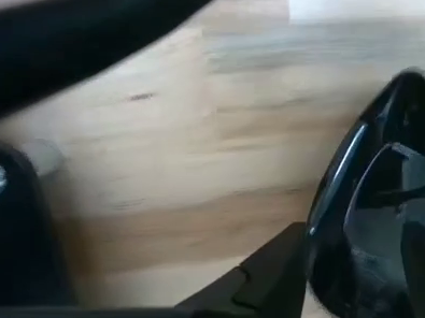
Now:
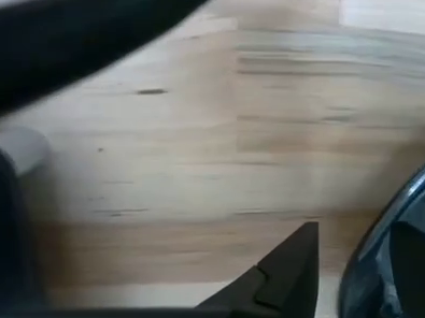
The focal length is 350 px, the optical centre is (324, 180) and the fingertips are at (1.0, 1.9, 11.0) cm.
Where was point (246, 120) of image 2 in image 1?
[224, 112]
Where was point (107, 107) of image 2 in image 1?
[106, 114]
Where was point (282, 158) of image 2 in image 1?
[259, 141]
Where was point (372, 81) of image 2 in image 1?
[325, 65]
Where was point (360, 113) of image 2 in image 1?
[320, 94]
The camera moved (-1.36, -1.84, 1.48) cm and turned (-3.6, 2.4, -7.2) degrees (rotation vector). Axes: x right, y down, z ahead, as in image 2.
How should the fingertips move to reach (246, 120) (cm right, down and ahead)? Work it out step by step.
Same point in image 1: (224, 112)
Lens distortion: small
Without the rotation = (224, 112) rotated by (3.6, -2.4, 7.2) degrees = (217, 75)
Shift in y = 75 - 120 = -45 px
Pixels from centre = 75 - 180 = -105 px
Depth = (focal length × move down - pixels from centre × move ahead) / shift = (350 × (-1.84) - (-105) × 1.48) / (-45) = (-644 - (-155.4)) / (-45) = -488.6 / (-45) = 10.9 cm
Right of the camera = (x - centre x) × depth / focal length = (246 - 324) × 10.9 / 350 = -2.4 cm
Down from the camera = (y - centre y) × depth / focal length = (120 - 180) × 10.9 / 350 = -1.9 cm
Offset = (right, down, depth) - fingertips = (-2.4, -1.9, 10.9) - (1.0, 1.9, 11.0) = (-3.4, -3.8, -0.1) cm
If I closed now, would that point be between the fingertips? no
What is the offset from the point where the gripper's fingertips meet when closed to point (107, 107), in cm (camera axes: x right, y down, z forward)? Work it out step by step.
Same point in image 1: (106, 114)
Lens distortion: small
Without the rotation = (106, 114) rotated by (3.6, -2.4, 7.2) degrees = (93, 60)
Shift in y = 60 - 107 = -47 px
Pixels from centre = 60 - 180 = -120 px
Depth = (focal length × move down - pixels from centre × move ahead) / shift = (350 × (-1.84) - (-120) × 1.48) / (-47) = (-644 - (-177.6)) / (-47) = -466.4 / (-47) = 9.9 cm
Right of the camera = (x - centre x) × depth / focal length = (107 - 324) × 9.9 / 350 = -6.1 cm
Down from the camera = (y - centre y) × depth / focal length = (107 - 180) × 9.9 / 350 = -2.1 cm
Offset = (right, down, depth) - fingertips = (-6.1, -2.1, 9.9) - (1.0, 1.9, 11.0) = (-7.1, -4.0, -1.1) cm
If I closed now, would that point be between the fingertips? no
